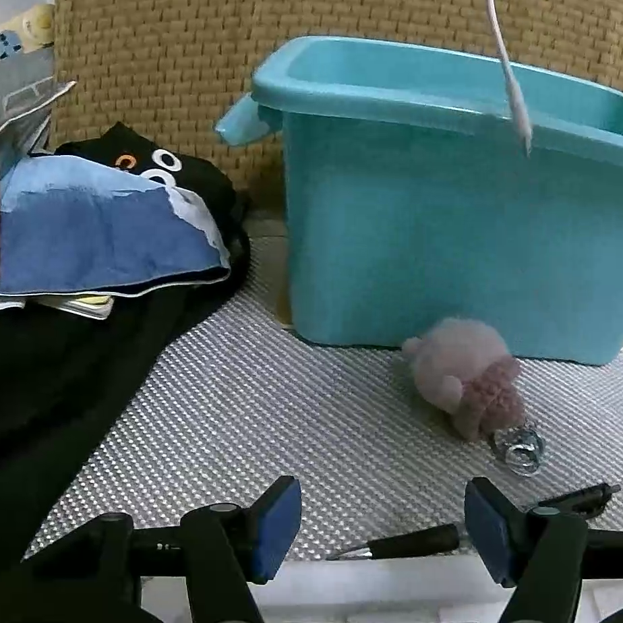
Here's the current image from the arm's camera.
Which half of a mirrored copy of this photo contains the part of the blue cloth at (79, 224), left or right?
=> Right.
Would cropping away the left half of the photo leave the pink crochet keychain plush in it?
=> Yes.
